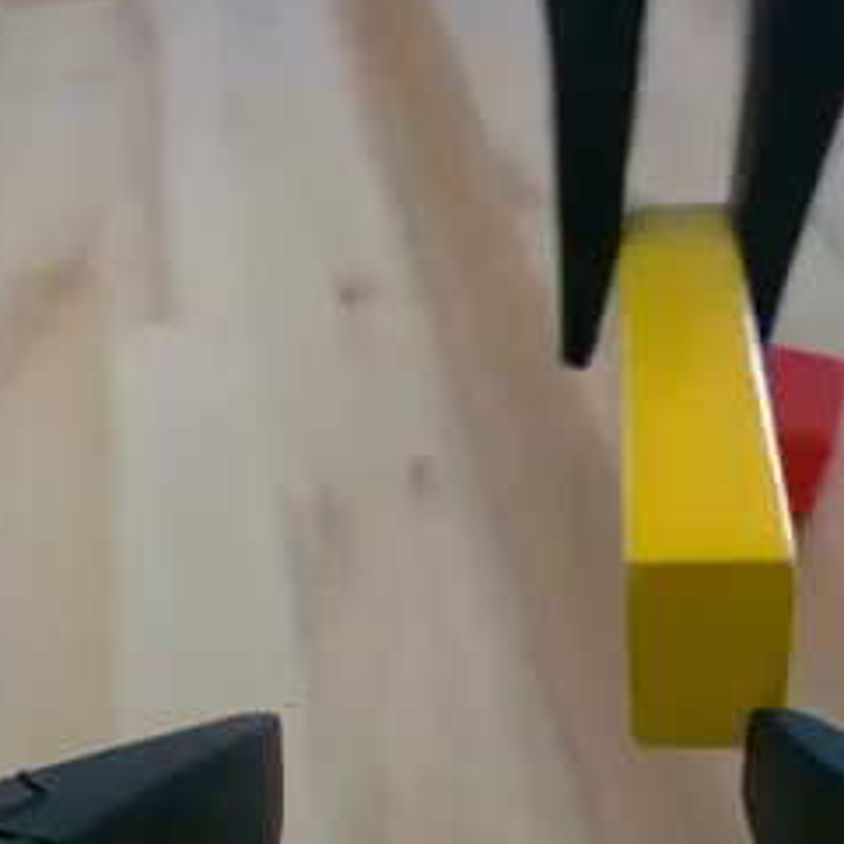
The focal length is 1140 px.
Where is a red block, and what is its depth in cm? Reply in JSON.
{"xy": [810, 376], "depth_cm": 27.1}
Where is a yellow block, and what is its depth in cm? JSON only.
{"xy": [702, 485], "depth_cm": 11.5}
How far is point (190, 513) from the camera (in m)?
0.295
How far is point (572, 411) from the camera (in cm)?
31.0
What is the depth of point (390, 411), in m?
0.314
